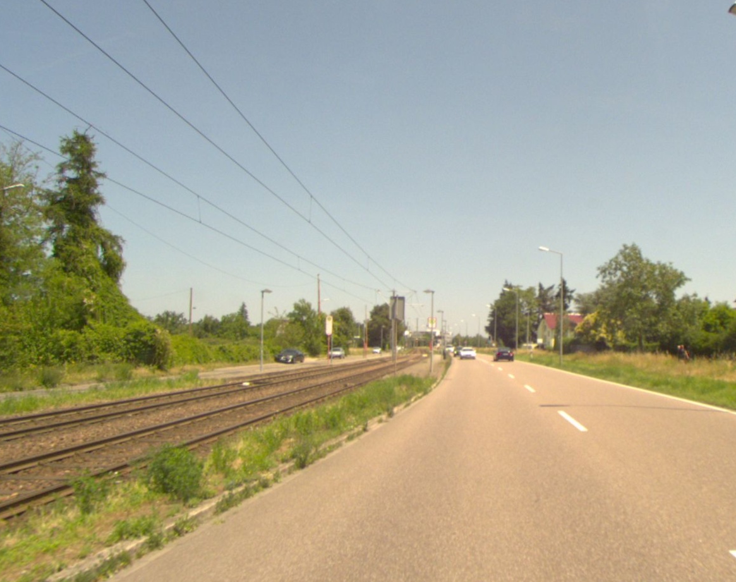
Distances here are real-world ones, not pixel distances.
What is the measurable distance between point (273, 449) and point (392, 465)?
1621mm

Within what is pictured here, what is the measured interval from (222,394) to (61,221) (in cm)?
3046

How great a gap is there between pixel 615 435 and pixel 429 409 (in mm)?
5900

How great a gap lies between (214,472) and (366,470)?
1.90 m

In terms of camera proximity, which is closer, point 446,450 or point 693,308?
point 446,450

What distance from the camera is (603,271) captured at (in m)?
46.9

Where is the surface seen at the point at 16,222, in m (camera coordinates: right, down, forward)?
(-21.02, -3.95, 41.59)

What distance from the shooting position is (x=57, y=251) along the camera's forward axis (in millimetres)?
46285

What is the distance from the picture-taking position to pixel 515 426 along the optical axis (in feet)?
36.2

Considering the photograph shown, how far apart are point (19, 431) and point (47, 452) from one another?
3.37 meters

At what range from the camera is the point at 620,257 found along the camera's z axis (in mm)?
46887

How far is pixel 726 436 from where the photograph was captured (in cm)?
882

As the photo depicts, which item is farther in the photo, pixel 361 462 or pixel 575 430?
pixel 575 430

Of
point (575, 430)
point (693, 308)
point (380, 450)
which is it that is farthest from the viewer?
point (693, 308)

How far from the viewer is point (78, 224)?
47.1 metres

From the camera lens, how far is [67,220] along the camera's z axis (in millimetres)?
46697

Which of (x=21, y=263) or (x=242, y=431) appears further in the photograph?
(x=21, y=263)

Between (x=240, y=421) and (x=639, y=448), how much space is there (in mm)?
9322

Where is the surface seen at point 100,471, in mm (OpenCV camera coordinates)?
(-3659, 2619, 8905)

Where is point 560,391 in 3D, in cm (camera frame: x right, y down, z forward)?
(681, 346, 1888)

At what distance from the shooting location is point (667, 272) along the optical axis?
148 ft

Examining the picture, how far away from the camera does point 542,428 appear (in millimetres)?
10701

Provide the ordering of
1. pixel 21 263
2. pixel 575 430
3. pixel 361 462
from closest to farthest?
pixel 361 462 < pixel 575 430 < pixel 21 263
